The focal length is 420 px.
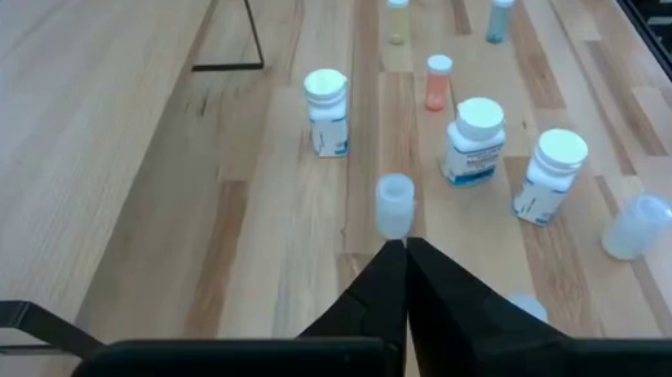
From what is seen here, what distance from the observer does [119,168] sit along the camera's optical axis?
10.25 inches

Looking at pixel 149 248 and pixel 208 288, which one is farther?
pixel 149 248

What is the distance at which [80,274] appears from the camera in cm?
21.7

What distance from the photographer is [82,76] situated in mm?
319

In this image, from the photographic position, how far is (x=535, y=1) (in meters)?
0.612

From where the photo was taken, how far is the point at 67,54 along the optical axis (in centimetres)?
33.8

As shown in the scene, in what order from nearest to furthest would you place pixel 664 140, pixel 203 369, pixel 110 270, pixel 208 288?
pixel 203 369, pixel 110 270, pixel 208 288, pixel 664 140

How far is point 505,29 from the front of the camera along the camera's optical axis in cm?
54.1

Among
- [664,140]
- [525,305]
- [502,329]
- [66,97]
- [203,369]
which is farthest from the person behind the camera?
[664,140]

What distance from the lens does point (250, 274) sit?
37.4cm

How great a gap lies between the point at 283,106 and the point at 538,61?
334 millimetres

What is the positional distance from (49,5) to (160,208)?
0.205 meters

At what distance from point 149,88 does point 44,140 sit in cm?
7.3

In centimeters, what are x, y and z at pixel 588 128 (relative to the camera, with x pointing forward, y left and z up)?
(44.9, -28.4, 6.8)

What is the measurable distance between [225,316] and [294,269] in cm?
6.8

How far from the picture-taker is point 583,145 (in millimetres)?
328

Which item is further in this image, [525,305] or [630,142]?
[630,142]

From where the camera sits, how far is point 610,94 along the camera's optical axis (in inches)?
18.83

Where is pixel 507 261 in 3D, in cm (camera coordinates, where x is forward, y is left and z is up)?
(36.1, -15.2, -6.5)

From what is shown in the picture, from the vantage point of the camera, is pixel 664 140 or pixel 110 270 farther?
pixel 664 140

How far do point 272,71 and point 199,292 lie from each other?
303mm

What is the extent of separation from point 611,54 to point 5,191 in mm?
643

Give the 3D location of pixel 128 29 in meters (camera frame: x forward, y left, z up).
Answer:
(0.356, 0.172, 0.133)
